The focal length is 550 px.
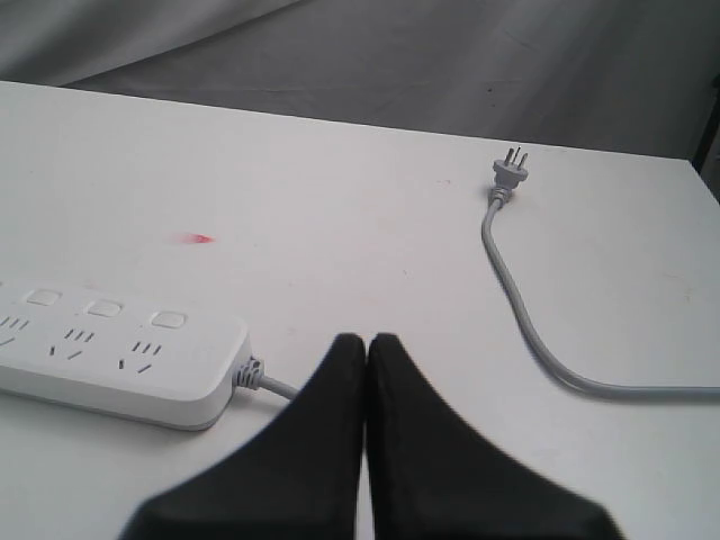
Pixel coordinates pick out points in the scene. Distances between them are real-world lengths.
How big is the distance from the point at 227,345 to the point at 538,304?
234mm

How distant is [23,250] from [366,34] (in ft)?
2.860

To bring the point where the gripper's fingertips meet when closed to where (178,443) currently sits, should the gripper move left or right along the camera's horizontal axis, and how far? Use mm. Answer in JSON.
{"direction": "left", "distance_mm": 100}

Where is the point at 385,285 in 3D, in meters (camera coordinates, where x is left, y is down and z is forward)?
(-0.020, 0.030, 0.430)

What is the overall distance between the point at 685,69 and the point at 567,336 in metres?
0.936

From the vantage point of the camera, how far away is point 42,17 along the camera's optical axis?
117.4cm

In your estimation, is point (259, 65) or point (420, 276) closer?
point (420, 276)

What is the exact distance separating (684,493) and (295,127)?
0.529 meters

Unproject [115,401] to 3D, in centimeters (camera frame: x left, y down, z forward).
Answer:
(12.7, 8.0, 29.1)

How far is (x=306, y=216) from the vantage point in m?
0.506

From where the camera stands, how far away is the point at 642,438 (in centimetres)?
32.7

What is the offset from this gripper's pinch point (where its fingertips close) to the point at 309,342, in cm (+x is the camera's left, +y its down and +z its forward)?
(3.5, 3.0, 25.2)

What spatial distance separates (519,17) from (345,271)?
860mm

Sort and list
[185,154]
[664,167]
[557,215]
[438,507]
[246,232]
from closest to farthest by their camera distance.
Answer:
[438,507]
[246,232]
[557,215]
[185,154]
[664,167]

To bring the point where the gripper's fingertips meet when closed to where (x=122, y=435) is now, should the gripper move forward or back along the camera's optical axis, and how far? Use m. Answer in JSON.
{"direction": "forward", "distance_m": 0.186}

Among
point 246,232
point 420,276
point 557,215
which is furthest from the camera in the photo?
point 557,215

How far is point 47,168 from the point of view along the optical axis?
21.66 inches

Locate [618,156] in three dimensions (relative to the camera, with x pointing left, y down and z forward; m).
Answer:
(-0.303, -0.106, 0.655)

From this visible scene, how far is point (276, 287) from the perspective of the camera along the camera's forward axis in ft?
1.372

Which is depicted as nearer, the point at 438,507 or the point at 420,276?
the point at 438,507

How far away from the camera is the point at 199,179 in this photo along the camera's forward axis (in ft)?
1.800

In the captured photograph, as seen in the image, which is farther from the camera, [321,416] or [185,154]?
[185,154]

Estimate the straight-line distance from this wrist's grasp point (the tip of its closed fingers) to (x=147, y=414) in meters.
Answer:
0.214

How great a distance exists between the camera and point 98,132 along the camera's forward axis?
2.058 ft

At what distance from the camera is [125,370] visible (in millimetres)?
303

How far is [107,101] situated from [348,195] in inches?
14.56

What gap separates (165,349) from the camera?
1.044 feet
